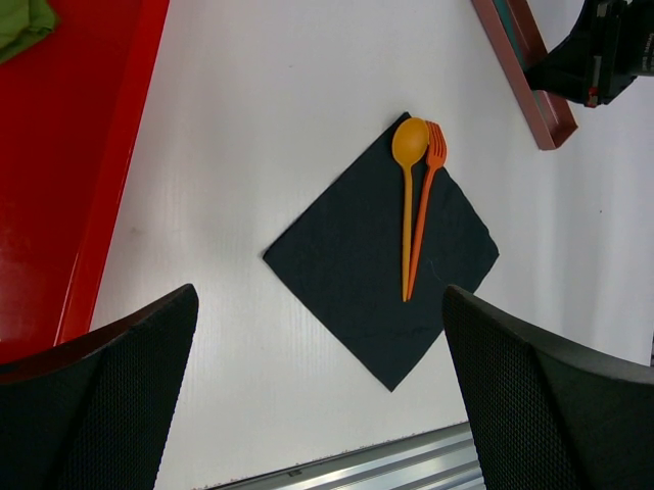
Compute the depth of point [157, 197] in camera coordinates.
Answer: I'd estimate 0.298 m.
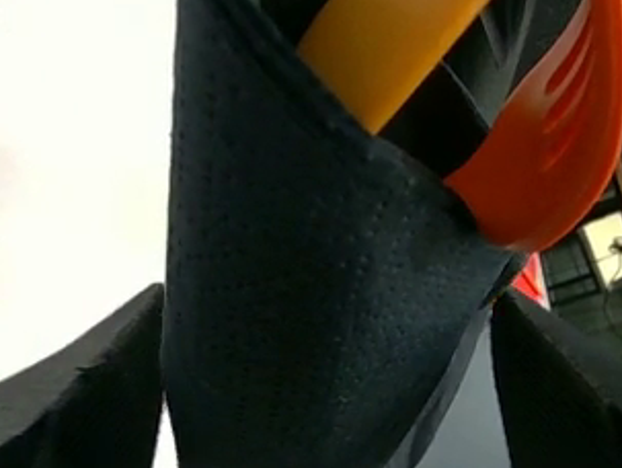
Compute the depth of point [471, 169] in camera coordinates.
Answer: I'd estimate 0.078 m.
